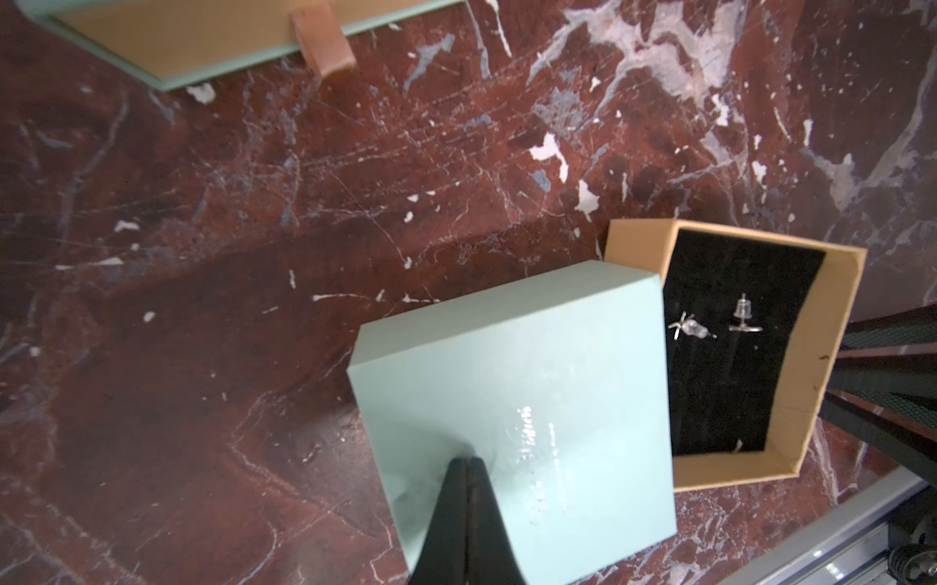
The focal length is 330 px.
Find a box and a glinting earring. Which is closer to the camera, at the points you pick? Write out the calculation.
Box: pixel (519, 374), depth: about 9.2 cm
Glinting earring: pixel (688, 323), depth: about 12.7 cm
Comparison: 9.2 < 12.7
Closer to the camera: box
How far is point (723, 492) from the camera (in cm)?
17.3
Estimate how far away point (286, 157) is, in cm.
10.1
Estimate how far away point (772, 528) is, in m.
0.19
